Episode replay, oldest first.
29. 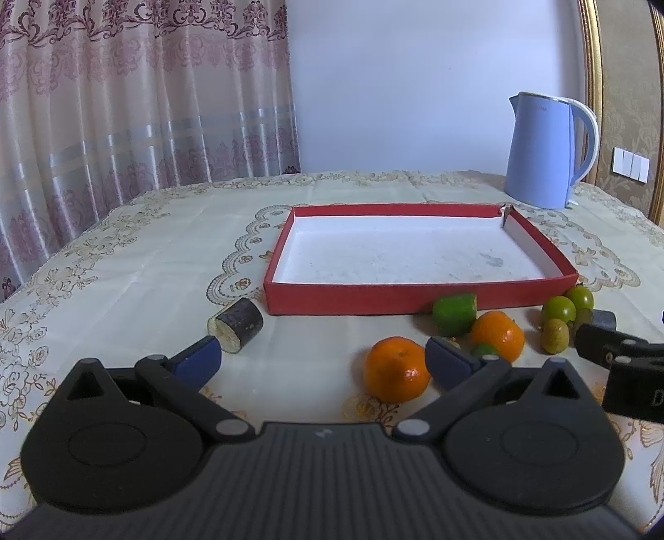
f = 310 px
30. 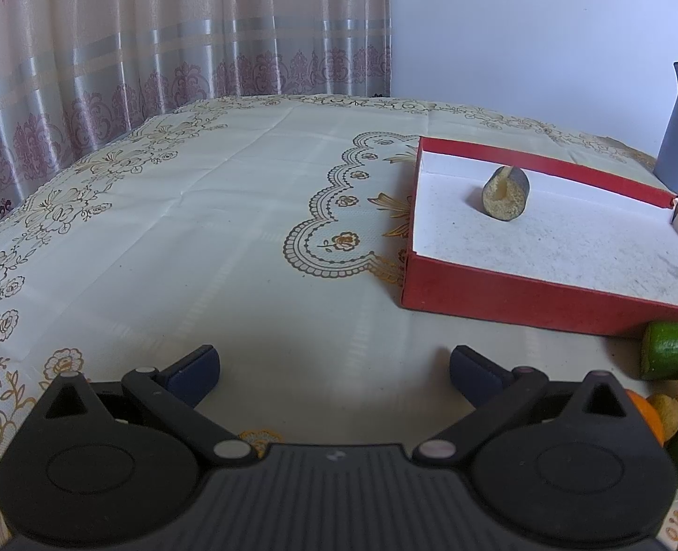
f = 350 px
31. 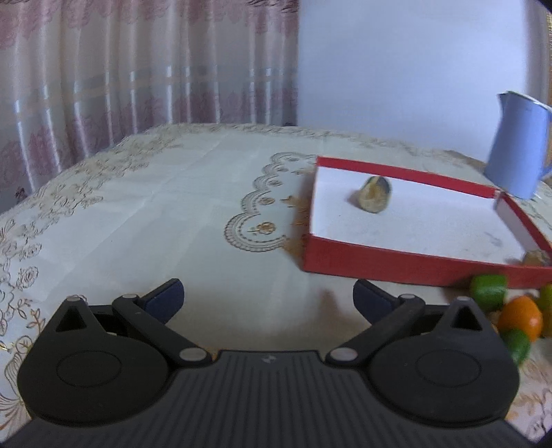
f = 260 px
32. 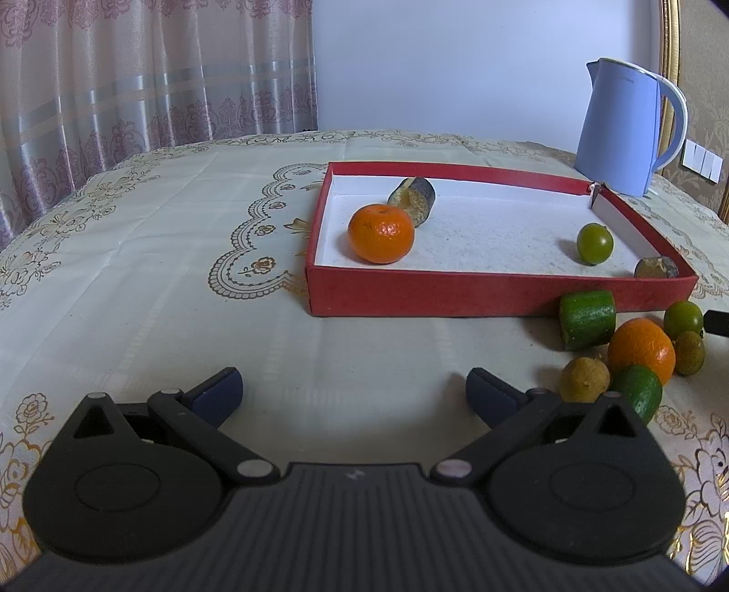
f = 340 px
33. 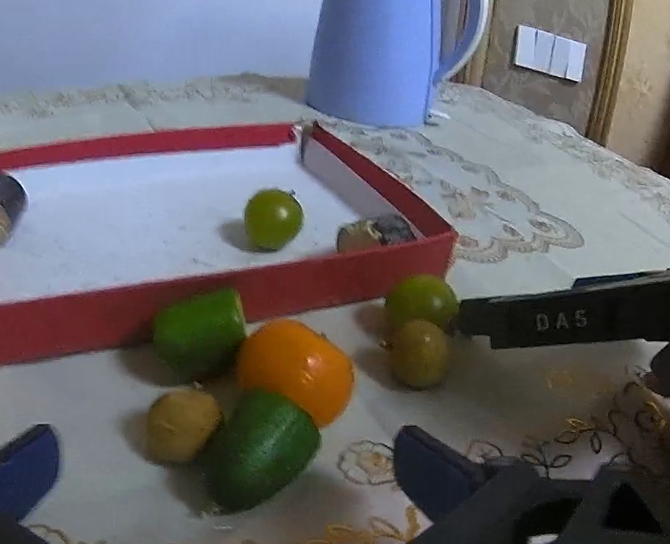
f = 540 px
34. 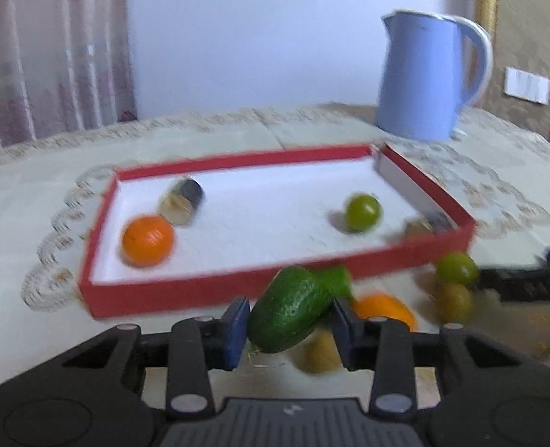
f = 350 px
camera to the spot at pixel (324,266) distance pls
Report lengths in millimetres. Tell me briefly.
It's roughly 224mm from the lens.
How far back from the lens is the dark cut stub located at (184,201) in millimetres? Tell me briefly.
Its depth is about 295mm.
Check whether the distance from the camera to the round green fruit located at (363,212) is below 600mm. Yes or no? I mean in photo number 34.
yes
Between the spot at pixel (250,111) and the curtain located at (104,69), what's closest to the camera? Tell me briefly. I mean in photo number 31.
Should be the curtain located at (104,69).
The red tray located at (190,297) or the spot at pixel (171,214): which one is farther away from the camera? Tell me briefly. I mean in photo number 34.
The spot at pixel (171,214), I'd say.
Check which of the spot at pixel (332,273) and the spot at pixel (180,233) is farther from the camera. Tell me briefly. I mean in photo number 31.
The spot at pixel (180,233) is the more distant one.
